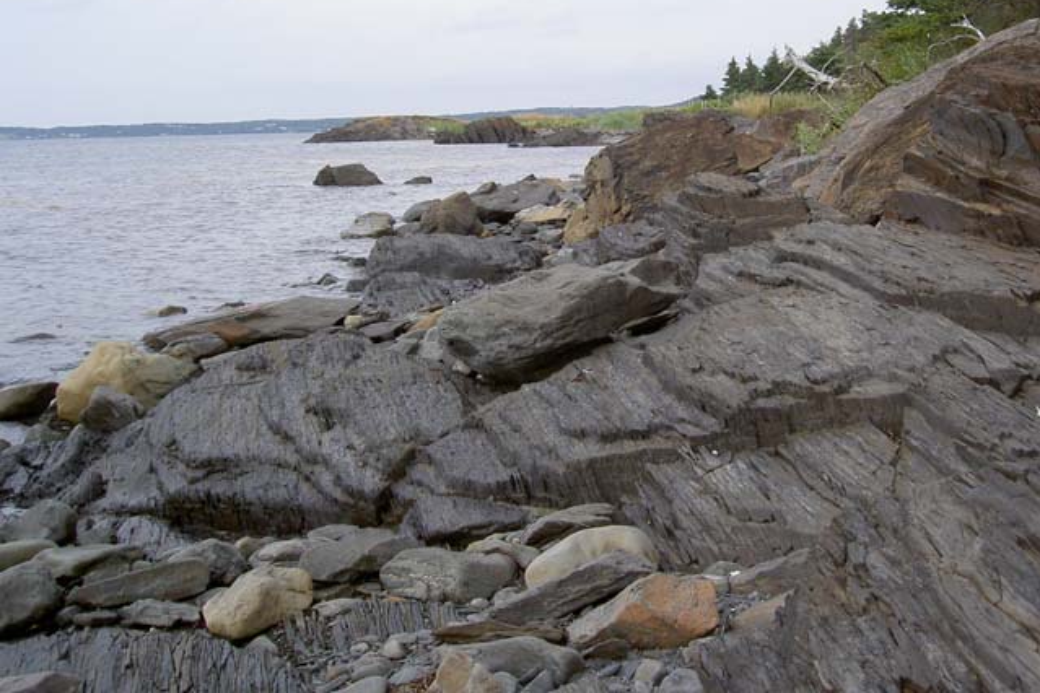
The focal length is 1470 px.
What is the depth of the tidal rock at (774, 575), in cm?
476.4
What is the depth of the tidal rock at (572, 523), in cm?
543.7
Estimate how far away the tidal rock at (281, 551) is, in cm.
547.5
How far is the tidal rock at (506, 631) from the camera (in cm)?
455.4
